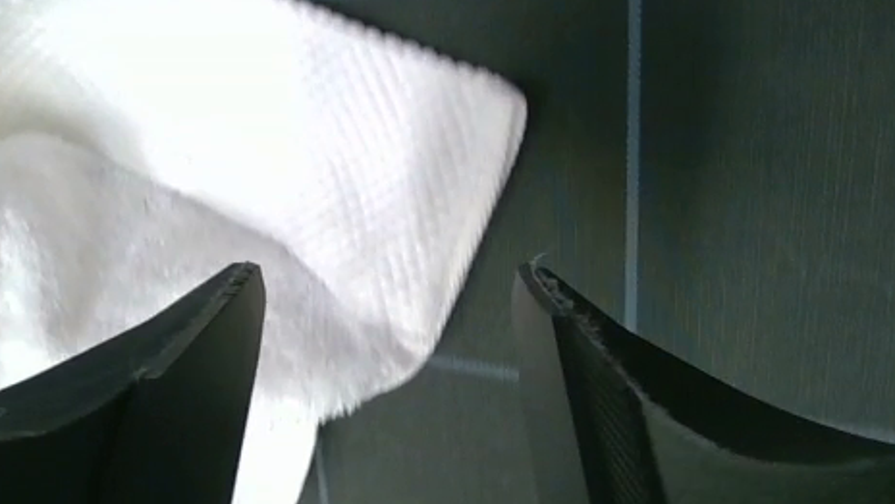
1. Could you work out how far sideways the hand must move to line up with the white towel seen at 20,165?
4.4 inches to the left
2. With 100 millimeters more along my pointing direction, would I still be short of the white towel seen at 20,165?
no
